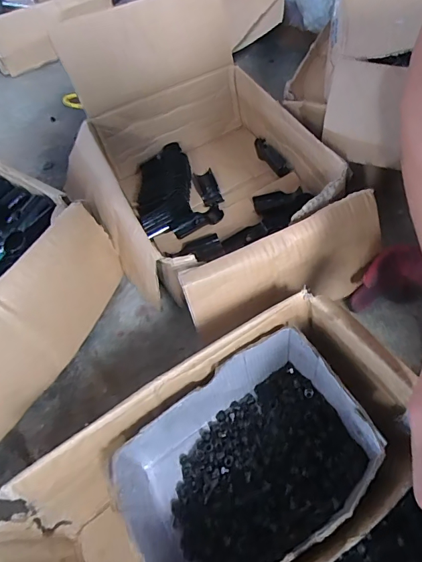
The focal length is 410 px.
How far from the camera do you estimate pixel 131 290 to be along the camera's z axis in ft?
2.01

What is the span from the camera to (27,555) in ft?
1.23

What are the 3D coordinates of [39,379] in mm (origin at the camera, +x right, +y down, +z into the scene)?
(-199, 111, 538)

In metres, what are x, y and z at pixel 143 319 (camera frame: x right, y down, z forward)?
(-0.088, 0.047, 0.586)

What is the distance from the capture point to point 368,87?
0.49 meters

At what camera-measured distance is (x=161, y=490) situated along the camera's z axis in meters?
0.46

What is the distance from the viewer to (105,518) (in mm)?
466

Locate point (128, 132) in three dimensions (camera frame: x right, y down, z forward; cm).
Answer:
(-13.7, -25.6, 67.6)

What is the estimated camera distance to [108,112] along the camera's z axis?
63.4 centimetres

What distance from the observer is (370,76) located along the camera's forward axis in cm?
48.7

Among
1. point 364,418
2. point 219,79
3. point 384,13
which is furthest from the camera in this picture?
point 219,79

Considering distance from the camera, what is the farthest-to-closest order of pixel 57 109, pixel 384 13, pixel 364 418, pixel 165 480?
1. pixel 57 109
2. pixel 384 13
3. pixel 165 480
4. pixel 364 418

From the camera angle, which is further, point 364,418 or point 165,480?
point 165,480

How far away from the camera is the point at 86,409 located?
1.796 feet

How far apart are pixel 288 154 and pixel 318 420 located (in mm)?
411

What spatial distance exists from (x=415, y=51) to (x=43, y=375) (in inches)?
21.38

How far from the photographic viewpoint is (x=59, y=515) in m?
0.43

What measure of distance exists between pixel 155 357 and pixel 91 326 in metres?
0.10

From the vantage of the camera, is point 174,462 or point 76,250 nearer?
point 174,462

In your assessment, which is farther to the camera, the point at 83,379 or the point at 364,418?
the point at 83,379

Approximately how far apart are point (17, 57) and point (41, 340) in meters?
0.84

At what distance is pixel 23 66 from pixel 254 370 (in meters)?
1.01

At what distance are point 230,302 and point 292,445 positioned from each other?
16.0 cm
